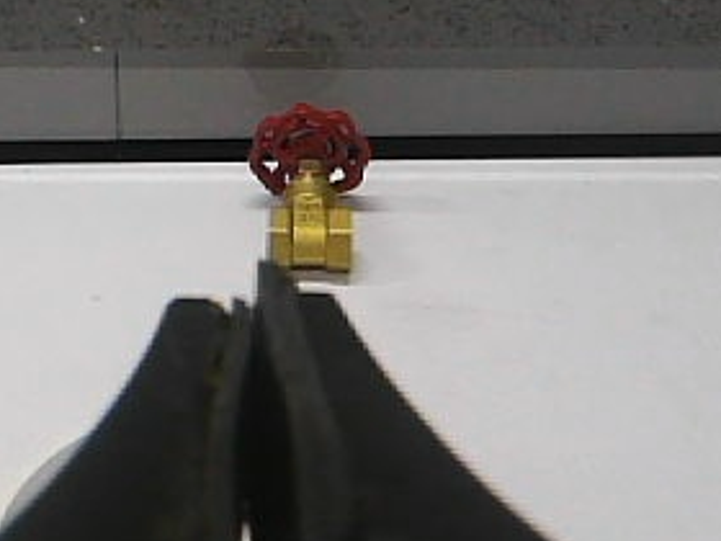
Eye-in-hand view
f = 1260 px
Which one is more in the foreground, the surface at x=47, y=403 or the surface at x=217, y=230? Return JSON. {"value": "surface at x=47, y=403"}
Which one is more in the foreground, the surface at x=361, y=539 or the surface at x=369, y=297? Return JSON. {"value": "surface at x=361, y=539"}
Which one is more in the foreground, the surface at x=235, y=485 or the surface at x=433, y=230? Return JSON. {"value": "surface at x=235, y=485"}
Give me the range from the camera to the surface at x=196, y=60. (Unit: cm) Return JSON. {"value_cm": 57.2}
